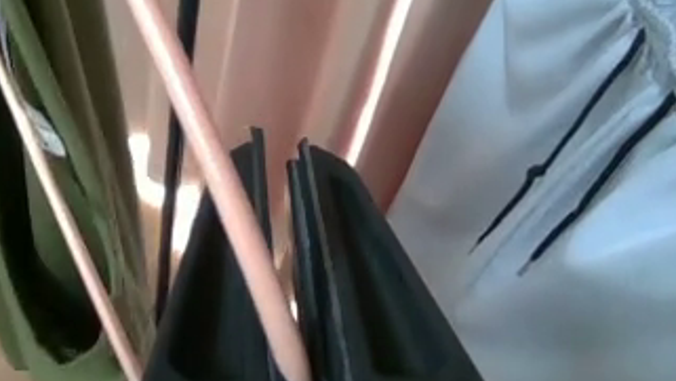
| more remote of point (643, 350) and point (559, 321) | point (559, 321) |
| point (620, 367) camera range (mm) | 369 |
| line length point (559, 321) to point (620, 367) (mm) | 54 |
| point (637, 375) range from camera (mm) | 357 |
| distance point (637, 375) to point (643, 350) (mm) | 14 |
